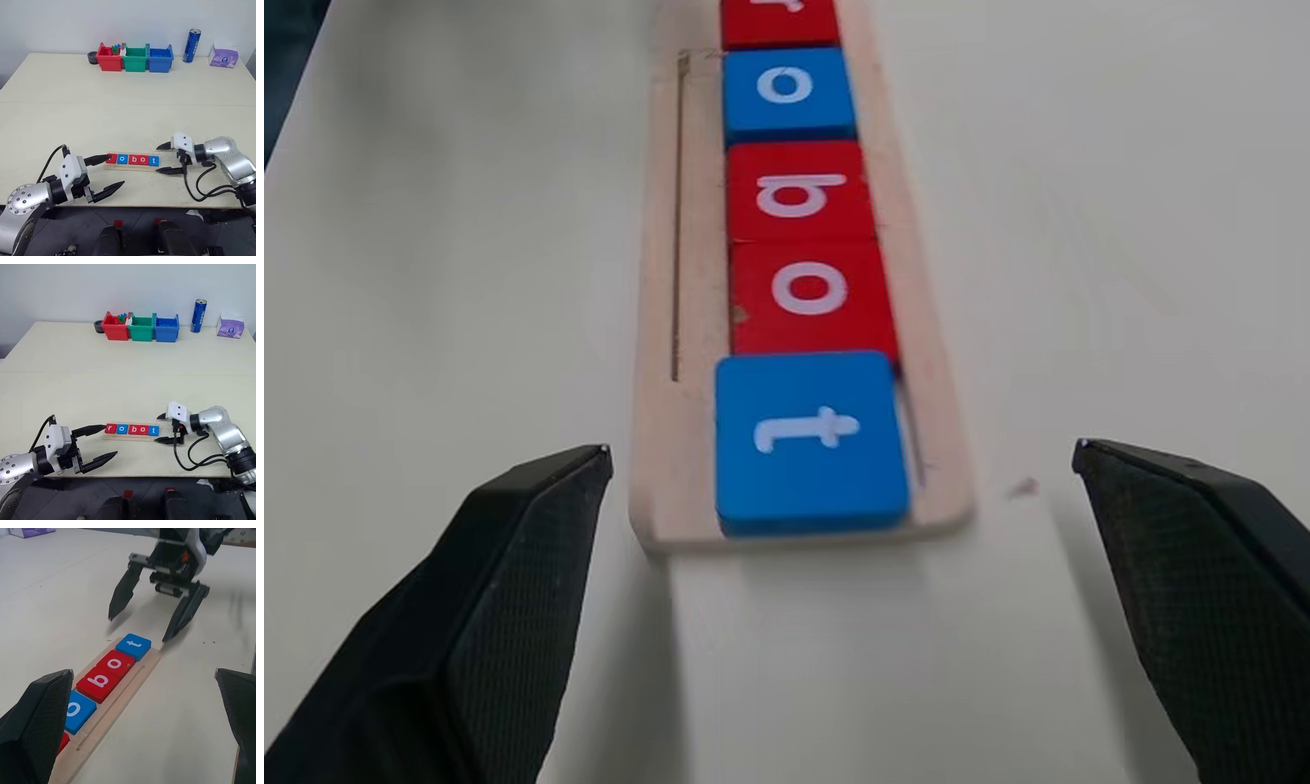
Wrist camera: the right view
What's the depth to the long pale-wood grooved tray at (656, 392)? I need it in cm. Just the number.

13.5

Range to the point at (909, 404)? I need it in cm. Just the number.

13.4

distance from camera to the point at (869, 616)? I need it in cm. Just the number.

11.8

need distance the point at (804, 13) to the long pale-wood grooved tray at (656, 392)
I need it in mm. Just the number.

120

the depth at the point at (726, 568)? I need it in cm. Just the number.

12.2

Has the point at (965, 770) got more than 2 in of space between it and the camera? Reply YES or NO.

YES

